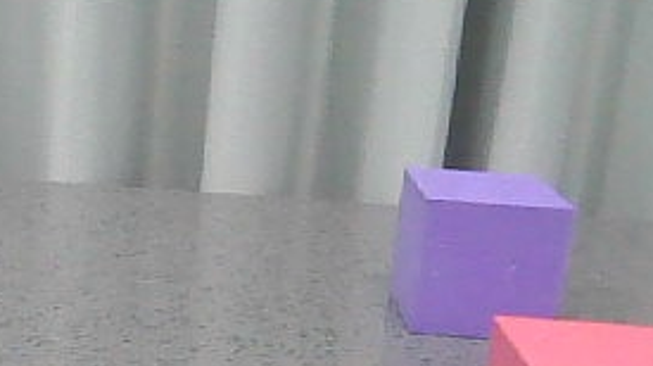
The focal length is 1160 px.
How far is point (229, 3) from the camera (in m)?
0.686
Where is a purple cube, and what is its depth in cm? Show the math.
Position in the image: (483, 236)
Opposite edges: (397, 247), (566, 261)
Size in pixels = sqrt((566 - 397)^2 + (261 - 247)^2) = 170 px
Actual size ≈ 7.0 cm
Depth = focal length * actual size / size in pixels = 1160 * 7.0 / 170 = 47.8 cm
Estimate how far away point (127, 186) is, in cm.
70.2
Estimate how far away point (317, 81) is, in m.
0.724
